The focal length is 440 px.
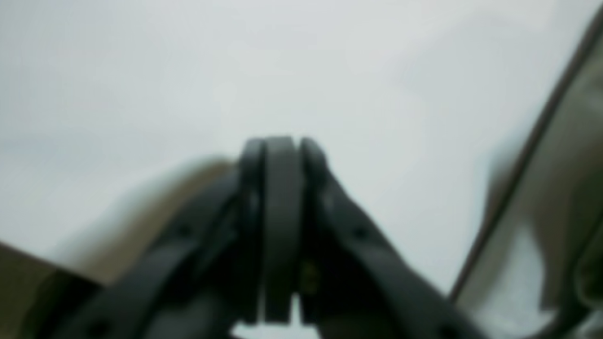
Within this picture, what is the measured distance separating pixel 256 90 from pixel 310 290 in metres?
0.06

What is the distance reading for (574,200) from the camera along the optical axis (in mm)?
196

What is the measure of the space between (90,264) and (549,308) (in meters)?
0.19

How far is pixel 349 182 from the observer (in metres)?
0.15

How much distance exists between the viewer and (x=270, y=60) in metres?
0.12

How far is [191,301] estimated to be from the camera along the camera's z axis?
0.08 meters

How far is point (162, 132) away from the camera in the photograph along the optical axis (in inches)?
4.49

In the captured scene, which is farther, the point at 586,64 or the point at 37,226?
the point at 586,64

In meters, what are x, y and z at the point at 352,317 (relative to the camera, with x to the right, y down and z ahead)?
(0.009, 0.027, 0.081)

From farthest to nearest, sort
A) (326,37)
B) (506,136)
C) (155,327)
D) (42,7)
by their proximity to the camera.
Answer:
1. (506,136)
2. (326,37)
3. (42,7)
4. (155,327)

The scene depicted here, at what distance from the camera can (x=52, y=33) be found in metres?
0.10

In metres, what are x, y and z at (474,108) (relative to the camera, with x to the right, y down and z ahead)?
(0.063, -0.022, 0.168)

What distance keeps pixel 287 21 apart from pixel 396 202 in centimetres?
7.7

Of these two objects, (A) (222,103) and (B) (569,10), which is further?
(B) (569,10)

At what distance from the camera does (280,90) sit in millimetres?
127

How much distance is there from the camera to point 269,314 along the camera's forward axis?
3.95 inches

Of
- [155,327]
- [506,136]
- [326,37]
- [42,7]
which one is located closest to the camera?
[155,327]

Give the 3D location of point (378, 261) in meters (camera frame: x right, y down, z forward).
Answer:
(0.013, 0.016, 0.078)

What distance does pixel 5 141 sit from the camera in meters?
0.10

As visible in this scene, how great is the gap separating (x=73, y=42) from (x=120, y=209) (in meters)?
0.04

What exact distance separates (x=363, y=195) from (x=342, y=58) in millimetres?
48

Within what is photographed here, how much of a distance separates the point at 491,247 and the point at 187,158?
14.0cm

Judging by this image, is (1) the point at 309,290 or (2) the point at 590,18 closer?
(1) the point at 309,290
